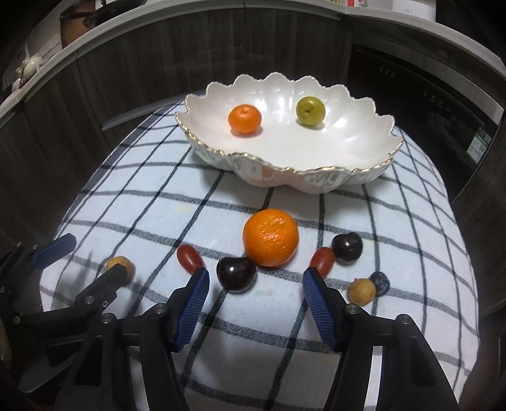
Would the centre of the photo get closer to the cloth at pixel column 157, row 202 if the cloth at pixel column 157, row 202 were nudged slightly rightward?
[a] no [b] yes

b

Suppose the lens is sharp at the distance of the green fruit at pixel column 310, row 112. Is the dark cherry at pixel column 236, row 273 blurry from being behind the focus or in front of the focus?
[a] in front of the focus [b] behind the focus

a

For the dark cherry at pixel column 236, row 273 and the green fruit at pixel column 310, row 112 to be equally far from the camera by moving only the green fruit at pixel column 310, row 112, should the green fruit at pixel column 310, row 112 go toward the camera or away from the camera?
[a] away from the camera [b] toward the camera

b

